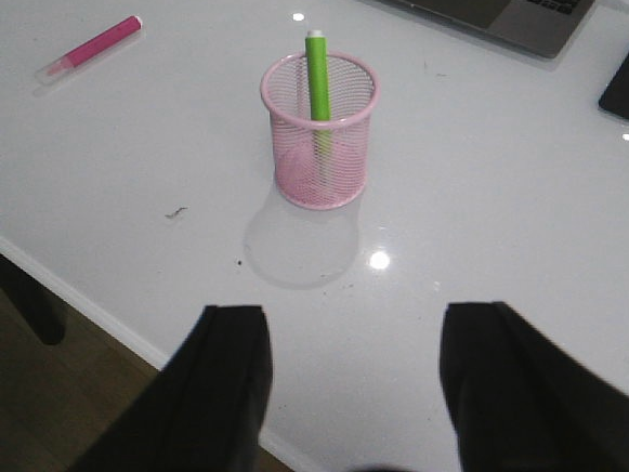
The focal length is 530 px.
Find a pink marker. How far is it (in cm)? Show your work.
Pixel: (61, 66)
Edge pixels: (39, 80), (139, 19)
Size in pixels = √((139 − 39)² + (80 − 19)²) = 117 px
Physical size ≈ 12.4 cm
Distance = focal length × physical size / size in pixels = 530 × 12.4 / 117 = 56.2 cm
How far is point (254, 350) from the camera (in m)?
0.10
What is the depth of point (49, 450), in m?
1.06
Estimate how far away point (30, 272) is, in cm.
40.5
